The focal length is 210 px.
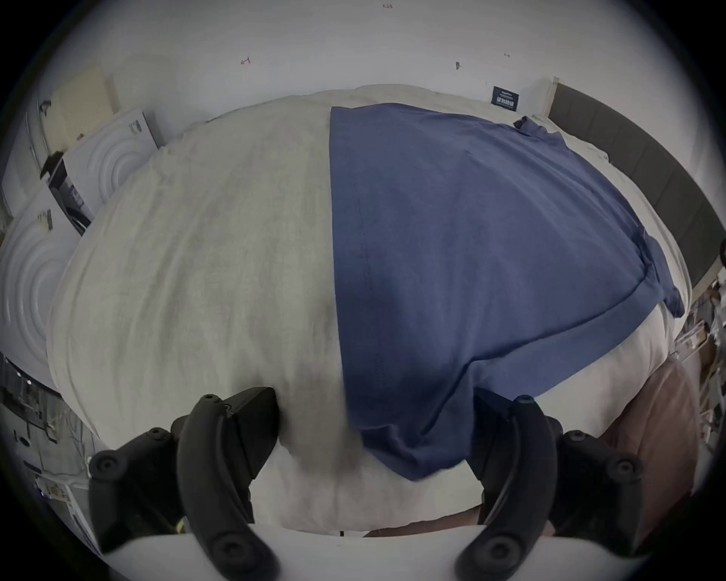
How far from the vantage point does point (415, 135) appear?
0.239 m

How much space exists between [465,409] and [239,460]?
0.126m

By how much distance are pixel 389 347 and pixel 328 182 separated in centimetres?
15.3

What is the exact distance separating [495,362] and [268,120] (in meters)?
0.565

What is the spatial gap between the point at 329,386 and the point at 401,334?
5.4 cm

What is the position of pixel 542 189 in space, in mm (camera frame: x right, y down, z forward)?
(231, -132, 194)

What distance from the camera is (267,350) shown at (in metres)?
0.108

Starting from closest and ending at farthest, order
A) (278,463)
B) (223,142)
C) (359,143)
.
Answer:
1. (278,463)
2. (359,143)
3. (223,142)

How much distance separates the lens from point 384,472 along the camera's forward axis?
8.5 centimetres

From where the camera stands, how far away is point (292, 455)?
8.6cm

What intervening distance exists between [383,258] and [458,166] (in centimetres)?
14.8

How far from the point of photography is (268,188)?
18.3 centimetres

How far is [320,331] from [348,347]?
0.057 ft

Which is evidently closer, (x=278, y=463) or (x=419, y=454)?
(x=278, y=463)

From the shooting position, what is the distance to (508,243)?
142 mm

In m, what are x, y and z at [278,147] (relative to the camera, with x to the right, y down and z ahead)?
(-0.117, -0.198, 0.238)

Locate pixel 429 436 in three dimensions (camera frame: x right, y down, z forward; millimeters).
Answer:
(41, 89, 110)

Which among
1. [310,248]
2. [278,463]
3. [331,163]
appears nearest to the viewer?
[278,463]

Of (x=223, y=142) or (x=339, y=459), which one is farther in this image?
(x=223, y=142)

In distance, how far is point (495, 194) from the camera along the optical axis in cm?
17.5

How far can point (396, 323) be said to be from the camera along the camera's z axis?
137 mm

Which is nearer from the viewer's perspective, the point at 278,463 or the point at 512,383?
the point at 278,463

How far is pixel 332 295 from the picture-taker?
124mm
